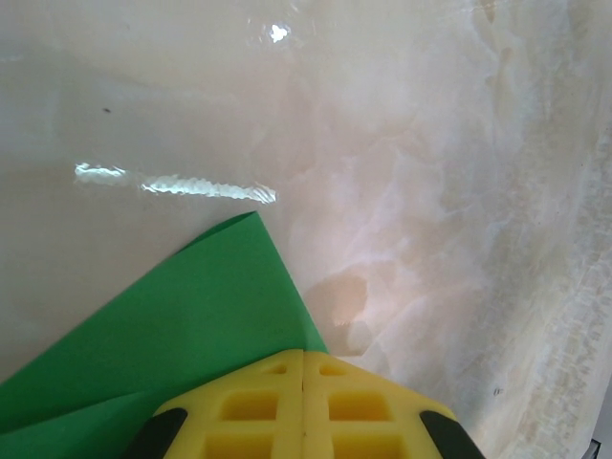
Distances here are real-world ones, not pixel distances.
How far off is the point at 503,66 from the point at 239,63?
4.10 inches

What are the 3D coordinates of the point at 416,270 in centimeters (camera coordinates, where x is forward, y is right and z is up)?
(12.1, 3.7, -1.2)

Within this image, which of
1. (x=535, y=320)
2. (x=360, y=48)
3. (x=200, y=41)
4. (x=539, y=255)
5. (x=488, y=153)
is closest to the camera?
(x=200, y=41)

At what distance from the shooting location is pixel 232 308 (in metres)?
0.07

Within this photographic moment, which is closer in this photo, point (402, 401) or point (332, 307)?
point (402, 401)

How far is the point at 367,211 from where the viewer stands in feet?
0.32

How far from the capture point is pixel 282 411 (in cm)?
6.3

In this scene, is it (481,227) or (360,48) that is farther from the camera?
(481,227)

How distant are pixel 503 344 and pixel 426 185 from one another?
0.413 ft

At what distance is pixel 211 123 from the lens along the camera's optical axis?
0.216ft

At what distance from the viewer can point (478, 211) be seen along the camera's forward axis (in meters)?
0.14

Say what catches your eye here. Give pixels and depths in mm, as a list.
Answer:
- paper [192,316]: 70 mm

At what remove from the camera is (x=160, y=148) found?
0.201 feet

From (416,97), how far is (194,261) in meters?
0.07

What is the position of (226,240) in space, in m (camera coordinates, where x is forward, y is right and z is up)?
(0.071, -0.014, -0.001)

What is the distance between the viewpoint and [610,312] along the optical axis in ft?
1.25

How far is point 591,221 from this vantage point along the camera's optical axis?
0.25 m

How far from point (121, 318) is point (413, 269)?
0.09 m
